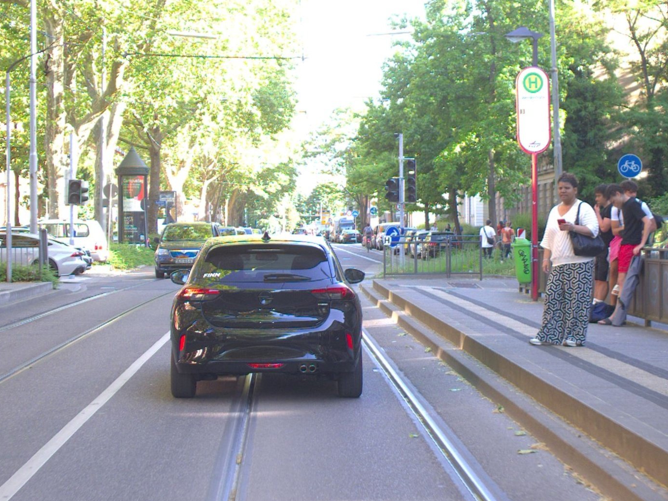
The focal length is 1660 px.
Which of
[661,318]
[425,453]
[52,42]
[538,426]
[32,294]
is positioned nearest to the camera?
[425,453]

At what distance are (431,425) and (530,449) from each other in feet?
6.06

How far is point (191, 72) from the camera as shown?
58.0 metres

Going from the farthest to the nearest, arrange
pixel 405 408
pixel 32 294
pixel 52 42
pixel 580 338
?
1. pixel 52 42
2. pixel 32 294
3. pixel 580 338
4. pixel 405 408

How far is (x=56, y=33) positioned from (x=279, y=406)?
1926 inches

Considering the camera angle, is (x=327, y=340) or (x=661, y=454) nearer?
(x=661, y=454)

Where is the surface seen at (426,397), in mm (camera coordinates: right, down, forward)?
(829, 1308, 14881)

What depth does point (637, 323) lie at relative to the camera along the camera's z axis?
66.3ft

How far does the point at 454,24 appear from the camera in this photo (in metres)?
75.7

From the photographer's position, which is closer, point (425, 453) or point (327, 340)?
point (425, 453)

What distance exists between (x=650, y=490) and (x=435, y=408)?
5.31m

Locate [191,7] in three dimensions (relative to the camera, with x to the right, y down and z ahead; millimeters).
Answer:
(-5180, -8735, 60126)

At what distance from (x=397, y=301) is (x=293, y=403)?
15733 millimetres

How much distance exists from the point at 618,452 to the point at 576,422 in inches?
63.0

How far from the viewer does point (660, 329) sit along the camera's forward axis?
19993 millimetres

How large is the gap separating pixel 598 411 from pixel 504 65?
5338 cm

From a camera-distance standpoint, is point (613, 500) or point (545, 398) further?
point (545, 398)

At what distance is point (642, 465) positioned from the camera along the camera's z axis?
31.4ft

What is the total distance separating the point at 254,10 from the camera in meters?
58.1

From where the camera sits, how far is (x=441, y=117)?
209 feet

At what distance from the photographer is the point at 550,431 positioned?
11548 mm

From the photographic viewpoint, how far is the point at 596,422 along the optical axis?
1087 centimetres

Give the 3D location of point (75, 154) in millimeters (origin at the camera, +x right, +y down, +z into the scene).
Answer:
(-9654, -3564, 61800)
